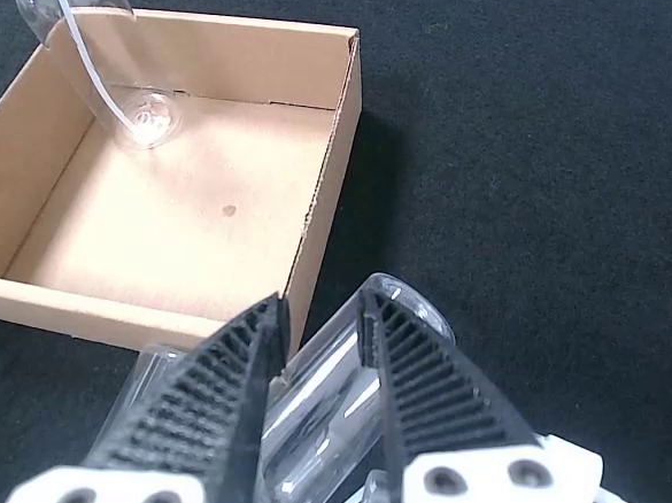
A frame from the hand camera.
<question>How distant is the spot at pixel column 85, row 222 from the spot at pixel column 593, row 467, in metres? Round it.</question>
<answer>~0.24 m</answer>
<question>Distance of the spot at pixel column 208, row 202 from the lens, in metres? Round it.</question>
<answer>~0.26 m</answer>
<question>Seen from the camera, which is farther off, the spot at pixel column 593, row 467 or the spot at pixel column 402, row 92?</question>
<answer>The spot at pixel column 402, row 92</answer>
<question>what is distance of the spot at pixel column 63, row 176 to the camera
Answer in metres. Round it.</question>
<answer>~0.27 m</answer>
